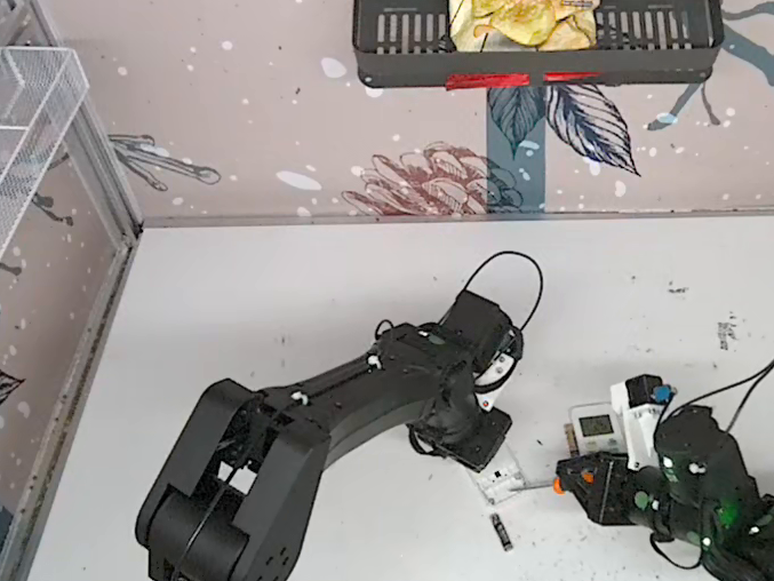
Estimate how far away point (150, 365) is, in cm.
108.7
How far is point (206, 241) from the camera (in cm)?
125.8
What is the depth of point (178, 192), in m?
1.238
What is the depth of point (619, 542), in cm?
91.7
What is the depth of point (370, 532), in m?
0.920
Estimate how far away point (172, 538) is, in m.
0.530
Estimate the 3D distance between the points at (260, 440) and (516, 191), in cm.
75.9
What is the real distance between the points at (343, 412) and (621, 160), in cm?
76.0
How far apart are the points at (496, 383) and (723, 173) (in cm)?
57.3
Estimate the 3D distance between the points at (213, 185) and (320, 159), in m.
0.172
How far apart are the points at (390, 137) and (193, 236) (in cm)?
34.3
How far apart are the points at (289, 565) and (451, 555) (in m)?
0.384
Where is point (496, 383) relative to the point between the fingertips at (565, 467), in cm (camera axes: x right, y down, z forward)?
-7.4, -9.3, -3.6
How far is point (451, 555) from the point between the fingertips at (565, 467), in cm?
15.9
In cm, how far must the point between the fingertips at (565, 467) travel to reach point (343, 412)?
37.5
